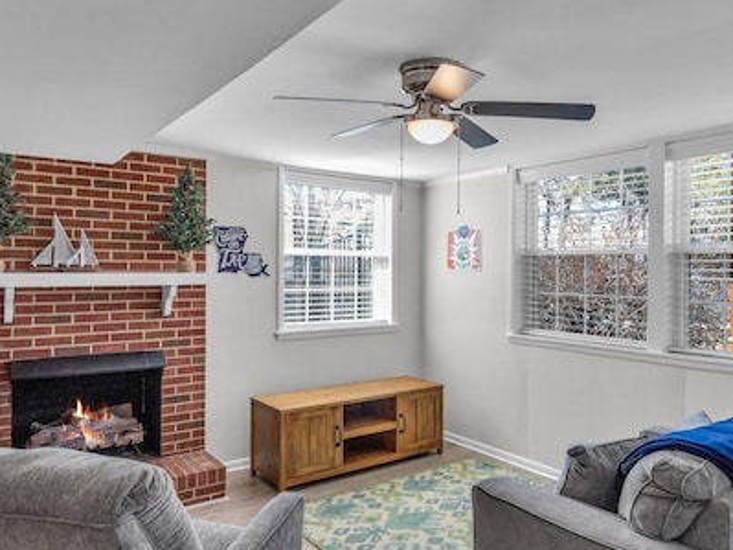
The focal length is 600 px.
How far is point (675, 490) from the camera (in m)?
1.890
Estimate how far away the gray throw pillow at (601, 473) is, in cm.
223.8
